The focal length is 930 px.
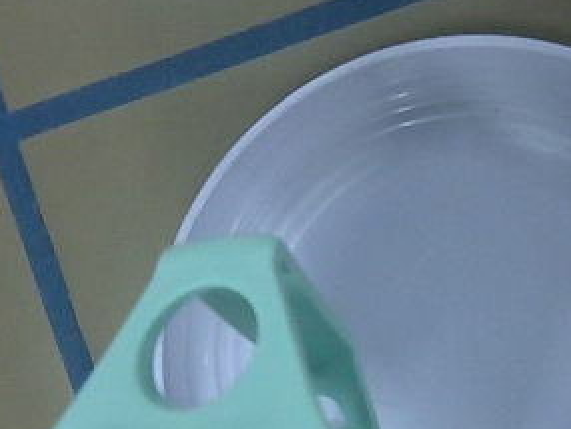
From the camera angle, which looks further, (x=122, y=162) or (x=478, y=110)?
(x=122, y=162)

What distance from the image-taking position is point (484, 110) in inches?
11.37

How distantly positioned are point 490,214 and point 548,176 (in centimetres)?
2.2

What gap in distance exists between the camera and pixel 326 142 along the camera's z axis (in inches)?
11.59

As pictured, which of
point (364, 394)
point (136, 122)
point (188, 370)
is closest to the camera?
point (364, 394)

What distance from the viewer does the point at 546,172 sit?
11.37 inches

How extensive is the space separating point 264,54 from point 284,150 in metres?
0.038

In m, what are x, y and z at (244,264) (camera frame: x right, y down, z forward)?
(-0.007, 0.009, 0.162)

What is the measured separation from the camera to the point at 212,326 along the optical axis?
30.3cm

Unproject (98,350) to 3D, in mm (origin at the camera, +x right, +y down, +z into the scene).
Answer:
(-64, 47, 326)

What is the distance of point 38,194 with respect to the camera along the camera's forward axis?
0.330 meters

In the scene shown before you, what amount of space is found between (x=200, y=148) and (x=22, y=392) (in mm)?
106

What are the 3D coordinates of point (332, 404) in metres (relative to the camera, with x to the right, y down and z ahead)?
(0.014, 0.056, 0.269)

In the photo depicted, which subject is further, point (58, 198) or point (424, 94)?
point (58, 198)

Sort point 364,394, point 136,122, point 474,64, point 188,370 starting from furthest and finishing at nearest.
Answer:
1. point 136,122
2. point 188,370
3. point 474,64
4. point 364,394

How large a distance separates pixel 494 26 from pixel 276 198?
3.49 inches

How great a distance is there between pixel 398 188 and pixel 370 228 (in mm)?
16

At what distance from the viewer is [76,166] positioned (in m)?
0.326

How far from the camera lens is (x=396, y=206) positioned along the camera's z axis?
30.0 cm

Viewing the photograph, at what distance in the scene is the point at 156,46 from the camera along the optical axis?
320mm

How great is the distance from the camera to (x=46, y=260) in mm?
330

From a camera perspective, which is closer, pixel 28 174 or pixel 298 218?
pixel 298 218

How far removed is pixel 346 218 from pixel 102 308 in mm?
90
